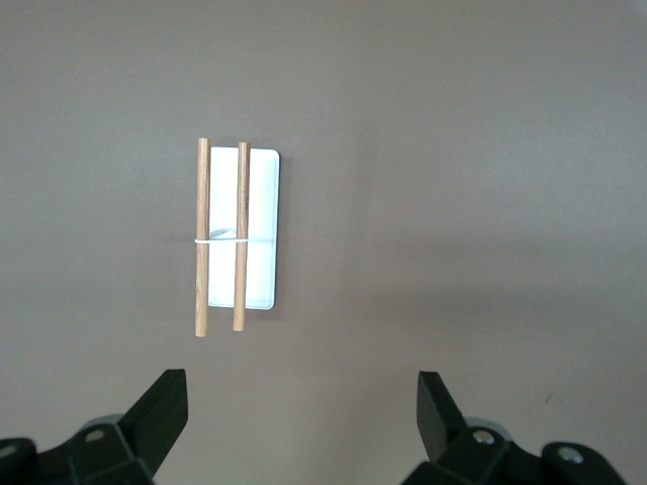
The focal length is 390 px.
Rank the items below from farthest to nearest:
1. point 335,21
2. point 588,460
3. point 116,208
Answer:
point 116,208 → point 335,21 → point 588,460

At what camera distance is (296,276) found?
0.611 metres

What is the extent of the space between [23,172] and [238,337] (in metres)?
0.418

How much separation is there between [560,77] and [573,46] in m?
0.045

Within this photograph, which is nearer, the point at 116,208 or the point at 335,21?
the point at 335,21

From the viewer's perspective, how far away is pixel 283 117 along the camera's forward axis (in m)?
0.583

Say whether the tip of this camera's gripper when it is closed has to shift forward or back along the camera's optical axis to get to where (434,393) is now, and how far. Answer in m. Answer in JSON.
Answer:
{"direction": "back", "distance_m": 0.034}

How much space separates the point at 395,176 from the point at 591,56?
0.332 m

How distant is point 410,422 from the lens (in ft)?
2.090

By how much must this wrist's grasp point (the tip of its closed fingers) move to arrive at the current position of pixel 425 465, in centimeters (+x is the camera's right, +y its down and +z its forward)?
(3.3, -1.3, -7.6)

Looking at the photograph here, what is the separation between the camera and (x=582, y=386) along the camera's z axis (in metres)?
0.626

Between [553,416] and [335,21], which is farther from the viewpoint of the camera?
[553,416]

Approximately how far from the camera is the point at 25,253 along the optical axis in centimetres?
61.3

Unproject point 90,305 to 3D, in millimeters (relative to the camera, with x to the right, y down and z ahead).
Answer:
(-378, 94, 622)

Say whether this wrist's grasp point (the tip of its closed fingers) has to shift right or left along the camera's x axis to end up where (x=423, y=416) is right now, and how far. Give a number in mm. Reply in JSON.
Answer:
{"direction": "right", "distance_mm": 45}

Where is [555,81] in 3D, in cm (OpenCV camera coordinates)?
(33.7, -24.4, 57.1)

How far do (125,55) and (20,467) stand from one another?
62.8 cm

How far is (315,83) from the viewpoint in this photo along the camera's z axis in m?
0.577

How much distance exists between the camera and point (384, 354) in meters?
0.624

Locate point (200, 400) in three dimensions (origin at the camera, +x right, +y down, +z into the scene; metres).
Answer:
(-0.206, 0.252, 0.638)

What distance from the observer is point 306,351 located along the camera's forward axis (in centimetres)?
62.5

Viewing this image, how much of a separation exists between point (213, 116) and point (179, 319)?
320 mm

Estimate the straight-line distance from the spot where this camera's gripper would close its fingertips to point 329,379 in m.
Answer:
0.490

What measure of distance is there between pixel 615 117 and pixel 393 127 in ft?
1.079

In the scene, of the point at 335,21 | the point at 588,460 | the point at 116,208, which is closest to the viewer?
the point at 588,460

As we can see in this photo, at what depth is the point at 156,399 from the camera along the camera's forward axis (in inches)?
5.00

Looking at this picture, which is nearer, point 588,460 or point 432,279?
point 588,460
